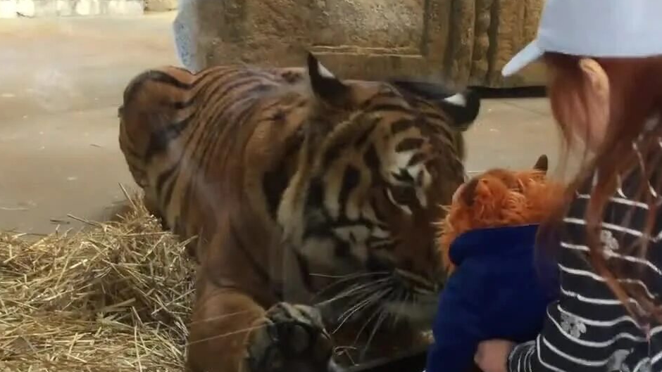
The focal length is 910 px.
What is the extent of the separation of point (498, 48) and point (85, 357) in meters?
1.16

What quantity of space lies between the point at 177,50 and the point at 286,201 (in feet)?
1.10

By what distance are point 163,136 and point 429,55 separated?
1.84 feet

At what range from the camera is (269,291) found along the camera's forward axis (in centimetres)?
152

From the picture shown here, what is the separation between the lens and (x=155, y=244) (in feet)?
5.73

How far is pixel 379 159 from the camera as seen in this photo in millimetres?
1540

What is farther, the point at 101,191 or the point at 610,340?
the point at 101,191

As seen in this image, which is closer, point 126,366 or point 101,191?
point 126,366

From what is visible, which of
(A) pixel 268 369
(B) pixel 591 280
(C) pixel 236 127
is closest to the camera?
(B) pixel 591 280

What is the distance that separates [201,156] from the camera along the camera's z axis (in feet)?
5.63

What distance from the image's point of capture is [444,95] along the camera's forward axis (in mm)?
1733

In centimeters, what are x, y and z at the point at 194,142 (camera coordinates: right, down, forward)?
(-26, -8, 174)

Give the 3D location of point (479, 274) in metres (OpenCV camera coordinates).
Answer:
(0.21, 0.13, 1.27)

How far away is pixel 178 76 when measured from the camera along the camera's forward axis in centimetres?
171

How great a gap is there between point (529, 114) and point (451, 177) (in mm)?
404

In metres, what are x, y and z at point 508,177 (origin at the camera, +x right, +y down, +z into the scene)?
(0.28, -0.01, 1.43)

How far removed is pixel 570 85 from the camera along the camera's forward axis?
1.06 metres

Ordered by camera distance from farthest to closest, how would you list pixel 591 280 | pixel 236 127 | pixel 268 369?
pixel 236 127 > pixel 268 369 > pixel 591 280

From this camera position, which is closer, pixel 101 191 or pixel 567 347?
pixel 567 347

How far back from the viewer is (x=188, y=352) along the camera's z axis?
58.5 inches

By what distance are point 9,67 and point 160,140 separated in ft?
1.10

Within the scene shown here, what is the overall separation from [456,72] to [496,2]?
38cm

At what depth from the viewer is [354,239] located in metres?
1.57
